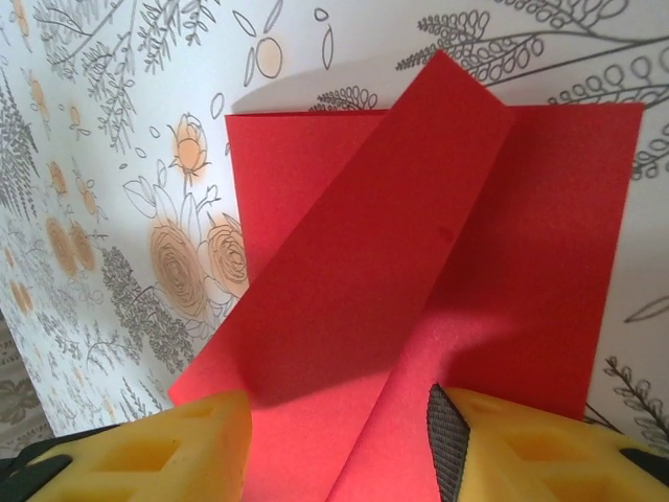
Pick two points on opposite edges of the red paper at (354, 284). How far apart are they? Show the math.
Real span ≈ 3.1 cm
Edges: (290, 236), (411, 327)
Apparent span = √((411 − 290)² + (327 − 236)²) = 151 px
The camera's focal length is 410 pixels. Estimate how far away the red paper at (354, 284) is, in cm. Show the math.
Distance from the camera = focal length × real span ÷ apparent span = 410 × 3.1 ÷ 151 = 8.4 cm
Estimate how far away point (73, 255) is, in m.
0.248
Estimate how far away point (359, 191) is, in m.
0.080
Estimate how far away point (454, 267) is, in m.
0.082
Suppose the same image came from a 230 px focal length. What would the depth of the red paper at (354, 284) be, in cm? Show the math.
Distance from the camera = focal length × real span ÷ apparent span = 230 × 3.1 ÷ 151 = 4.7 cm
